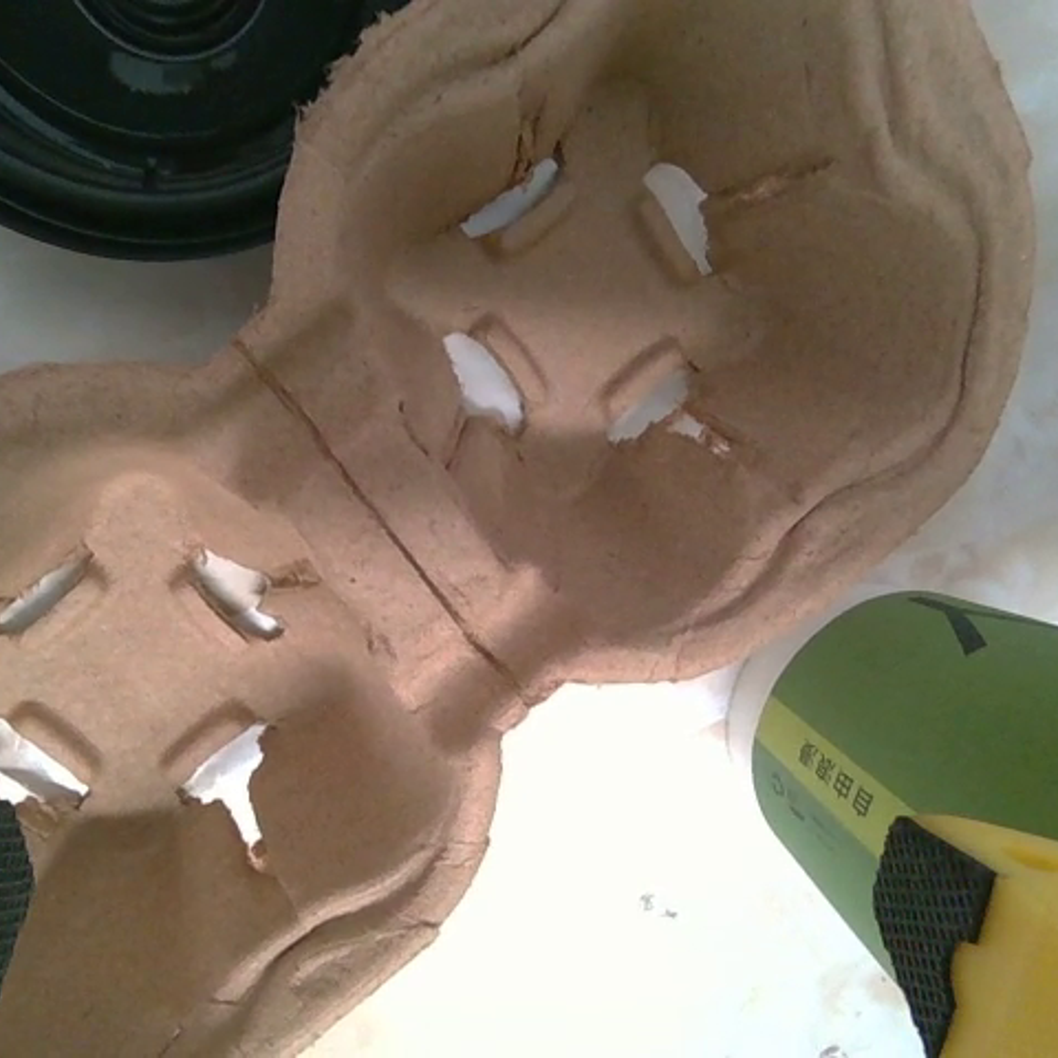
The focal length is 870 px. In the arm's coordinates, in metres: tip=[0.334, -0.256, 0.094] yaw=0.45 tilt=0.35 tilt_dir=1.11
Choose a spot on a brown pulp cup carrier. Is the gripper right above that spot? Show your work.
Brown pulp cup carrier: pixel (336, 549)
Where the gripper would land: (338, 621)
Offset right in the picture ~ -0.007 m
Offset up in the picture ~ 0.025 m
Picture right, in the arm's axes = (cos(yaw), sin(yaw)) = (cos(0.45), sin(0.45)) = (0.900, 0.435)
Picture up, in the arm's axes = (-sin(yaw), cos(yaw)) = (-0.435, 0.900)
Move = offset right * picture right + offset up * picture up = -0.007 * (0.900, 0.435) + 0.025 * (-0.435, 0.900) = (-0.017, 0.019) m
Target = tip + move = (0.334, -0.256) + (-0.017, 0.019) = (0.317, -0.237) m
Length of the move = sqrt((-0.017)**2 + 0.019**2) = 0.025 m
Lined up (within 0.02 m)? 0.025 >= 0.02, so no
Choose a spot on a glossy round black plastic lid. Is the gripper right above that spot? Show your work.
Glossy round black plastic lid: pixel (104, 126)
Where the gripper would land: (338, 621)
Offset right in the picture ~ -0.033 m
Offset up in the picture ~ 0.083 m
Picture right, in the arm's axes = (cos(yaw), sin(yaw)) = (cos(0.45), sin(0.45)) = (0.900, 0.435)
Picture up, in the arm's axes = (-sin(yaw), cos(yaw)) = (-0.435, 0.900)
Move = offset right * picture right + offset up * picture up = -0.033 * (0.900, 0.435) + 0.083 * (-0.435, 0.900) = (-0.066, 0.060) m
Target = tip + move = (0.334, -0.256) + (-0.066, 0.060) = (0.268, -0.196) m
Length of the move = sqrt((-0.066)**2 + 0.060**2) = 0.089 m
Lined up (within 0.02 m)? 0.089 >= 0.02, so no
